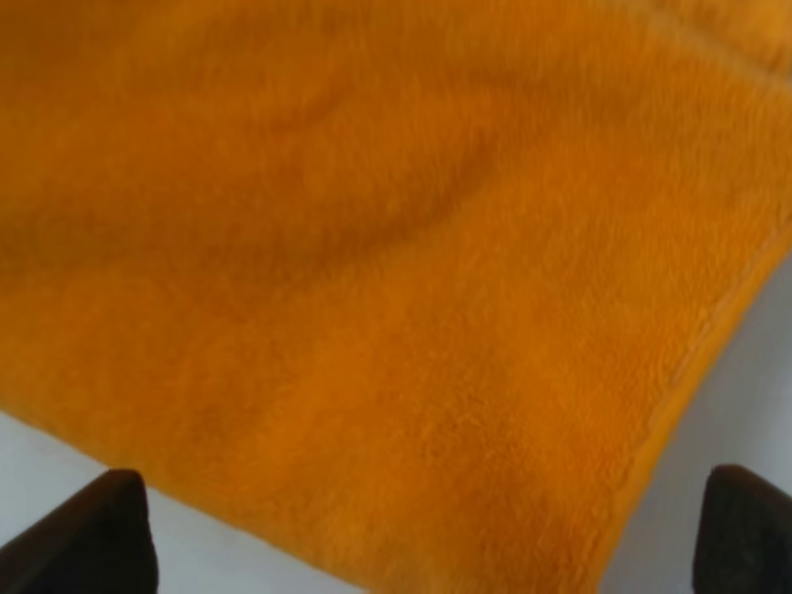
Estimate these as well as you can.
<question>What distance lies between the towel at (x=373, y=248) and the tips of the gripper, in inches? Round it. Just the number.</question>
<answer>3</answer>
